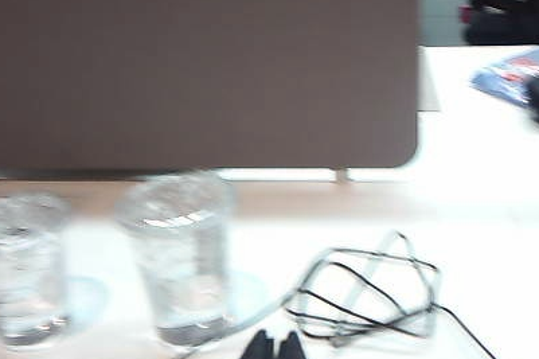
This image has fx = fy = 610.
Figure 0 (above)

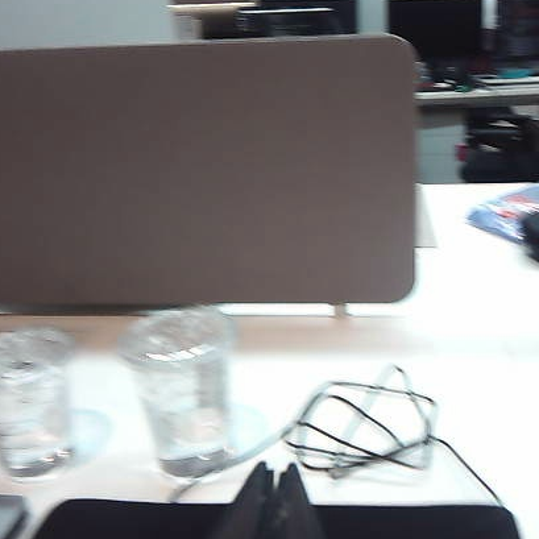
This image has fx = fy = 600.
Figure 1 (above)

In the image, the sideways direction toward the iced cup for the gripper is left.
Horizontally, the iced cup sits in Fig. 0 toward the left.
